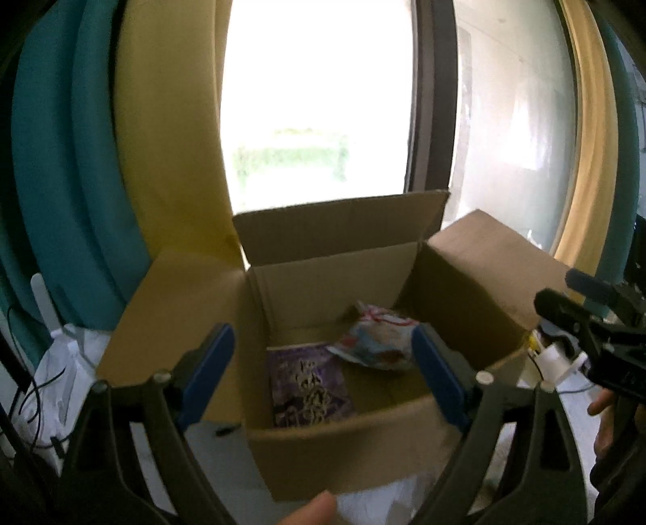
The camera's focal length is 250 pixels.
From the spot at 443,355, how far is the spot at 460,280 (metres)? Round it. My estimate is 0.25 m.
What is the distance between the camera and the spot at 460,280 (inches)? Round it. Close to 11 in.
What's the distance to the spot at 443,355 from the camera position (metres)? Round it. Somewhere near 0.08 m.
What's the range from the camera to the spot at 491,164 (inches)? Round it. The camera is 18 in from the spot at 491,164.
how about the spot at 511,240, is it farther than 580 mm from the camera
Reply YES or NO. NO
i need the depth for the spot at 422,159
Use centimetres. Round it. I'd say 40 cm.
